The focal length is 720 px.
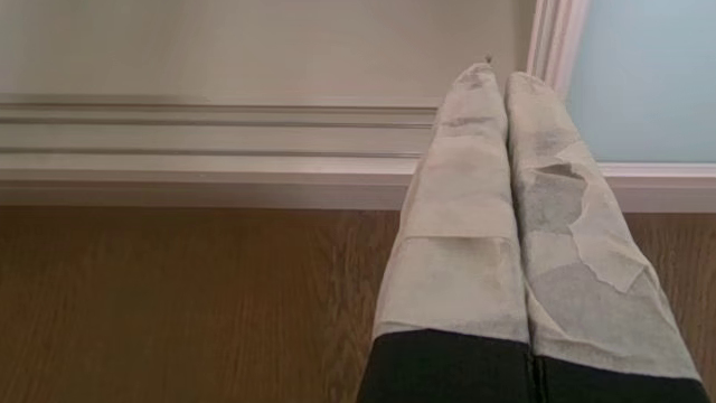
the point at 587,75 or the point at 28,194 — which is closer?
the point at 587,75

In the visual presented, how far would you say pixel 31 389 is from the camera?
81.5 centimetres

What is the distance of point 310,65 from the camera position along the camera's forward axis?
89.6 cm

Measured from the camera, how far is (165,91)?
2.936ft

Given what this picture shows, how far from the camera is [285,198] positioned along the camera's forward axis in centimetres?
87.7

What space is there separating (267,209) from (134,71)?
23.9 cm

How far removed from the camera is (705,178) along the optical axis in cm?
78.3

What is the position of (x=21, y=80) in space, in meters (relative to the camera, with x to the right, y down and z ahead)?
(-0.406, -0.150, 0.920)

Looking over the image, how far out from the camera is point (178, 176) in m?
0.852

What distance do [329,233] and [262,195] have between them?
90 mm

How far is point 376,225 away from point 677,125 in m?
0.356

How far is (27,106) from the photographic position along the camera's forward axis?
899 millimetres

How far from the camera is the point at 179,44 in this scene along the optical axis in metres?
0.928

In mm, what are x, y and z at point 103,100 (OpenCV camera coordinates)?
(-301, -123, 897)

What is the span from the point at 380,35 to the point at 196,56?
231mm

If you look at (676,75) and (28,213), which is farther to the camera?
(28,213)

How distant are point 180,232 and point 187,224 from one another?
0.039 ft

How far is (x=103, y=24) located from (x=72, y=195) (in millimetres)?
227

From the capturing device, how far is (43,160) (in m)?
0.865

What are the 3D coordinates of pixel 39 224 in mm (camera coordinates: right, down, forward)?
(-371, 24, 905)
